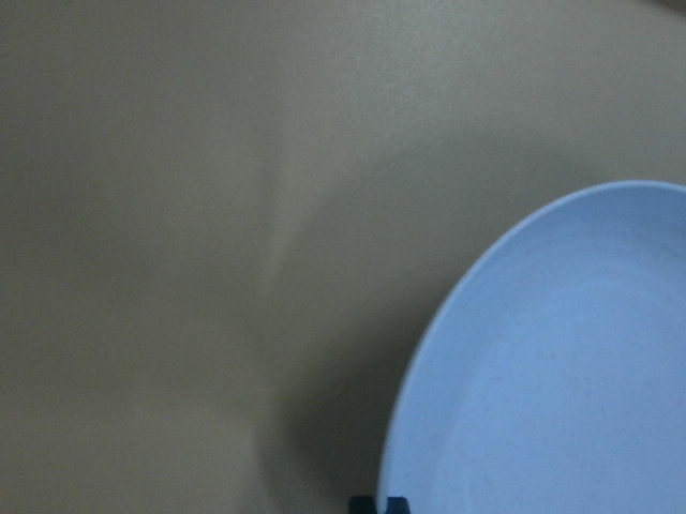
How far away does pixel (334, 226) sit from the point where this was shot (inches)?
Close to 8.3 in.

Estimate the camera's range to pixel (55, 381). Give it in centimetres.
Approximately 17.8 cm.

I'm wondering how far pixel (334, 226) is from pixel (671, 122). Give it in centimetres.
Best guess: 20.1 cm.

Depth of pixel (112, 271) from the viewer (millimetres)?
Depth: 185 mm.

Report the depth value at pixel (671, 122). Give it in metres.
I'd estimate 0.270 m.

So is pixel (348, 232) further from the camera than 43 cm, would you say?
No.

